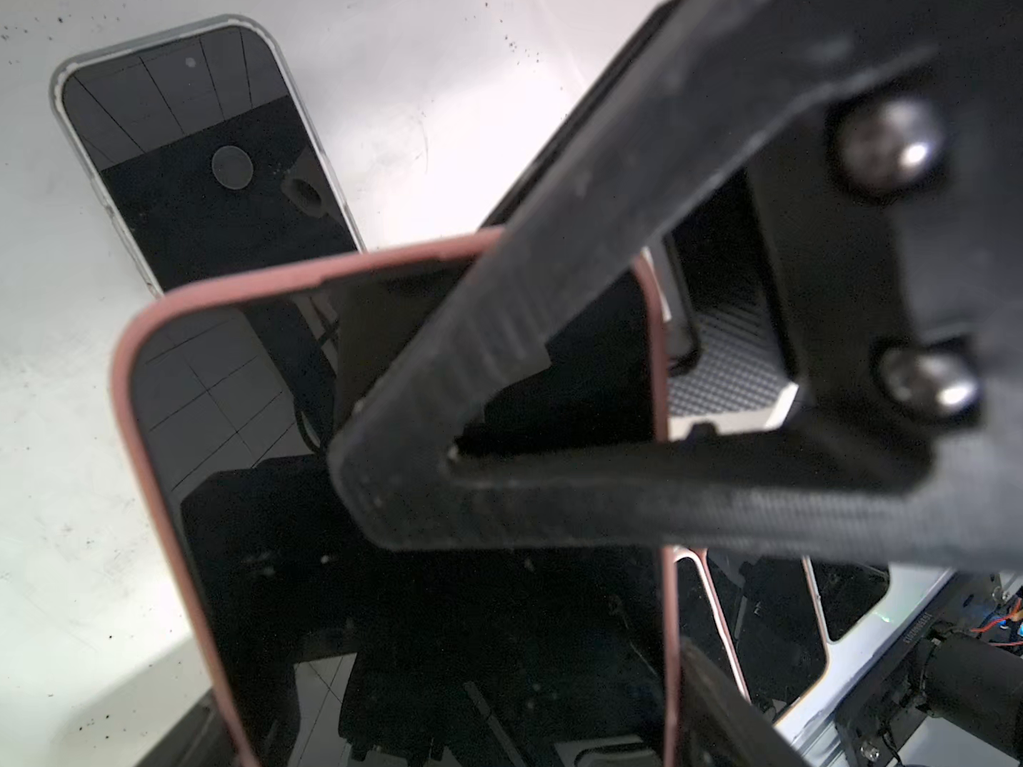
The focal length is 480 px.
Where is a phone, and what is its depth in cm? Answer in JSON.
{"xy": [179, 110], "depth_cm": 17.0}
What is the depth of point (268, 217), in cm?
18.2
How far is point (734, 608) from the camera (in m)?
0.292
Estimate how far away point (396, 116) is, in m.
0.200
